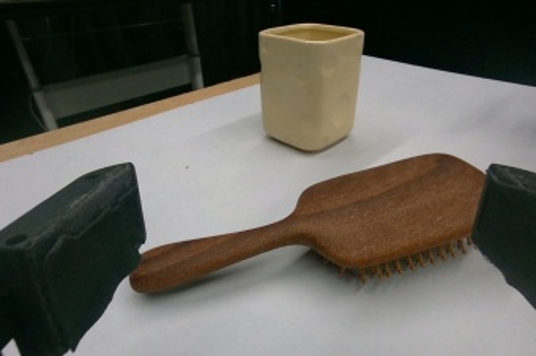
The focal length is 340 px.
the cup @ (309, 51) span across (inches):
3.8
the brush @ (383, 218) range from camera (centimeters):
20.4
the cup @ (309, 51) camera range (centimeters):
29.4
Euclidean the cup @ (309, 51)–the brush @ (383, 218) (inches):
6.6
